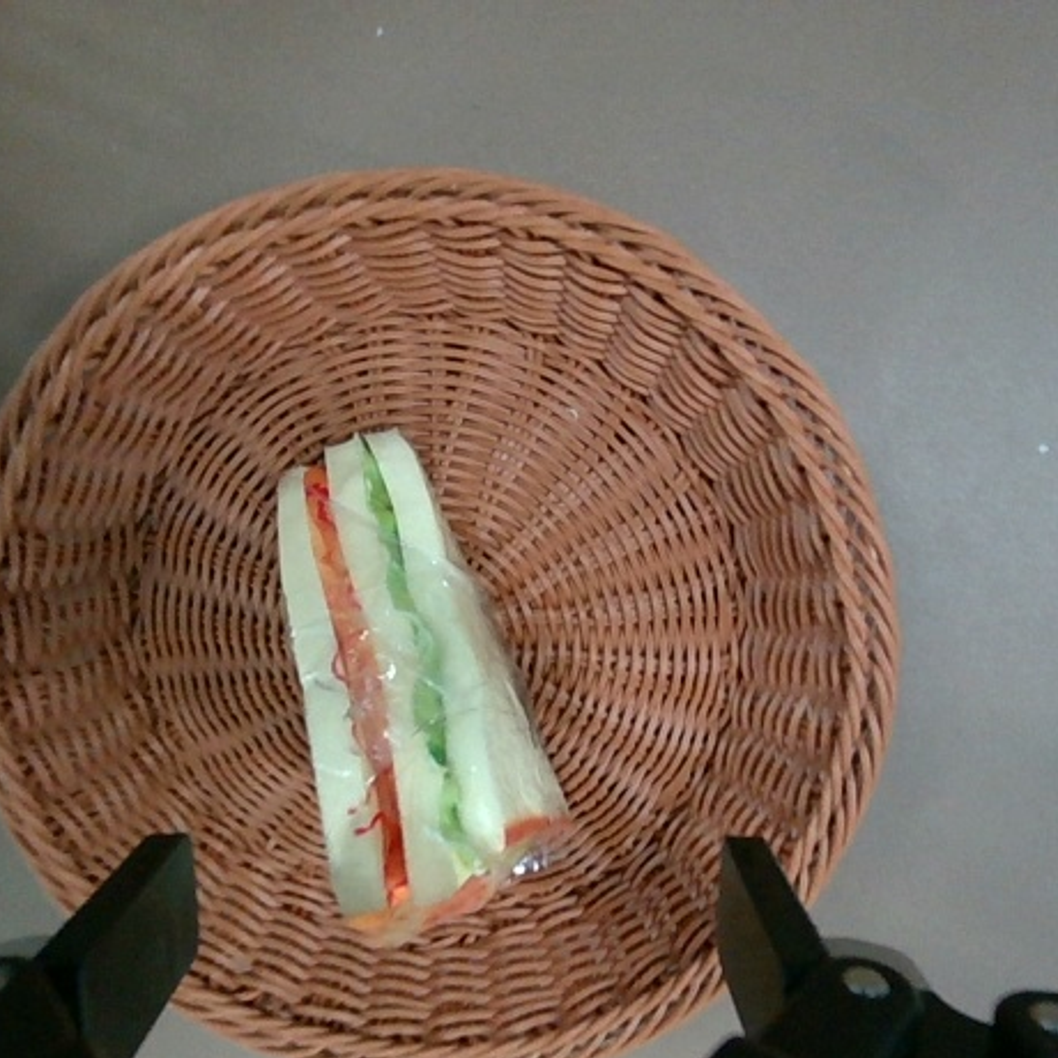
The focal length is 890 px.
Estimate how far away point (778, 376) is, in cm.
25.5
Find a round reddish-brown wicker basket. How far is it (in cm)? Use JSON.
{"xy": [709, 461], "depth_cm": 29.4}
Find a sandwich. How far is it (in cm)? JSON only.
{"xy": [399, 691], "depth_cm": 24.0}
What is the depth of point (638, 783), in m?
0.32
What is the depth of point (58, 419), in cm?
27.2
